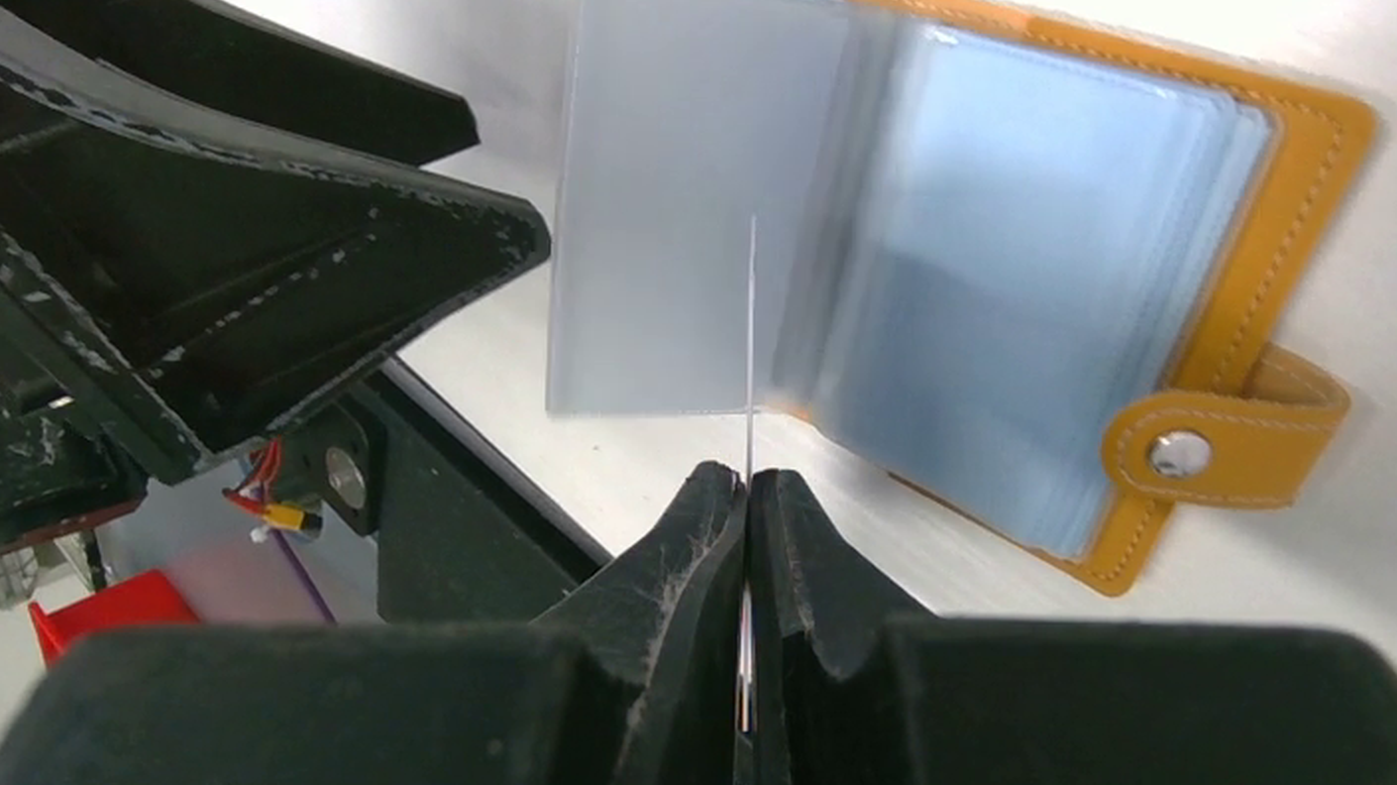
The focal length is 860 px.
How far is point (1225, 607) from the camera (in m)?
0.169
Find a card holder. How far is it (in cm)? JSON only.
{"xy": [1029, 193], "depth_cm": 15.5}
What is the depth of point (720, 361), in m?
0.192
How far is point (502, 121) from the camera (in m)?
0.252
